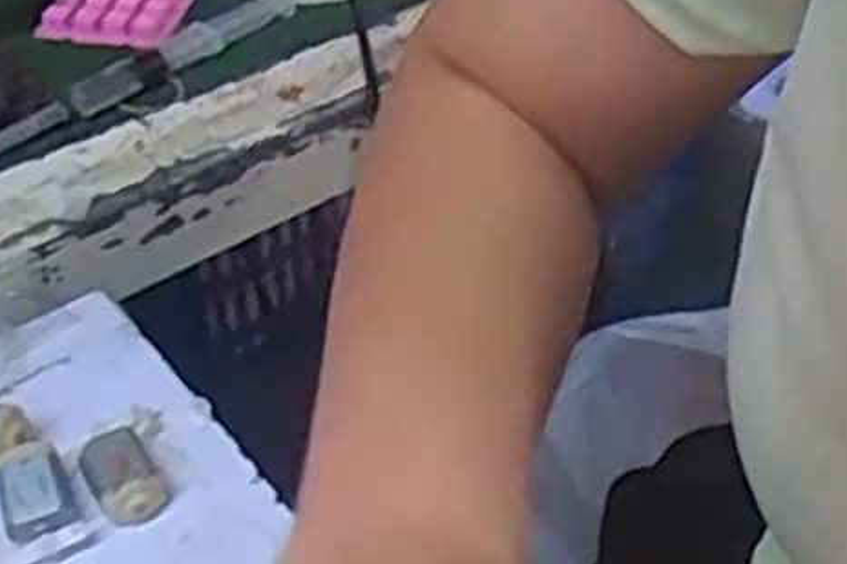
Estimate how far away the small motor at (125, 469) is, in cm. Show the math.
Opposite edges: (98, 434), (150, 520)
Actual size ≈ 3.0 cm
Size in the image = sqrt((150 - 98)^2 + (520 - 434)^2) = 100 px
Focal length ≈ 1240 px
Depth = focal length * actual size / size in the image = 1240 * 3.0 / 100 = 37.2 cm
